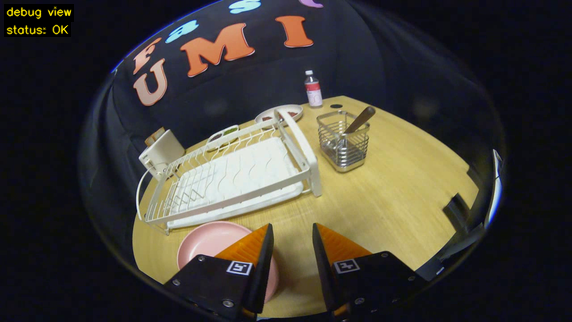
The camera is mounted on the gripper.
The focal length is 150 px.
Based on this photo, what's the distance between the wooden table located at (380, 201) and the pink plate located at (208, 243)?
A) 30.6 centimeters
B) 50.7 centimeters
A
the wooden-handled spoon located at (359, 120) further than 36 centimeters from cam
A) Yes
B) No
B
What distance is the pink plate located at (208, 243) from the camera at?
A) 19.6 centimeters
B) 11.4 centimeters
A
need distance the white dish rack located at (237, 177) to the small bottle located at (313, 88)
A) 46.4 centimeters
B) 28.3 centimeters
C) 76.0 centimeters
A
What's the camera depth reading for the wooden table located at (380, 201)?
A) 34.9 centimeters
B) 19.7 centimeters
B
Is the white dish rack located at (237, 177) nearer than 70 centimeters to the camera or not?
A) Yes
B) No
A
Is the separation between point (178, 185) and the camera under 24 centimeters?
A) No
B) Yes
A
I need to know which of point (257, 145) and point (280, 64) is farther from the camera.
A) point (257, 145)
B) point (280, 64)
B
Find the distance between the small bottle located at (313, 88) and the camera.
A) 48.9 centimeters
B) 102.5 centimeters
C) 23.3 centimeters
A
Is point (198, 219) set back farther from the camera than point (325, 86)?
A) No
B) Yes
A
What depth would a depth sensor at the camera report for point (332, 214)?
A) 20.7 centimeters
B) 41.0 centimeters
A
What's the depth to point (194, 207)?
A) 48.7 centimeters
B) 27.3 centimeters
B
